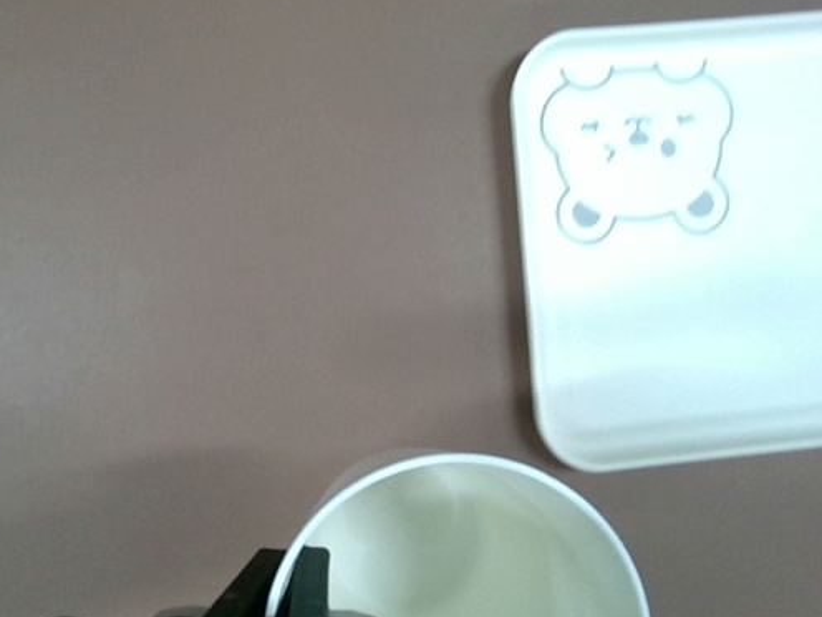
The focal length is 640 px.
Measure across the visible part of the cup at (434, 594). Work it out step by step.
Physical span ~ 8.4 cm
Edges: (268, 595), (643, 593)
Span in pixels = sqrt((643 - 268)**2 + (595 - 593)**2) = 375 px
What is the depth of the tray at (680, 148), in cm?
33.2
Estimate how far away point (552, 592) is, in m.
0.176
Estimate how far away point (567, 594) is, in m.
0.171
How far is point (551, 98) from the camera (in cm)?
32.5
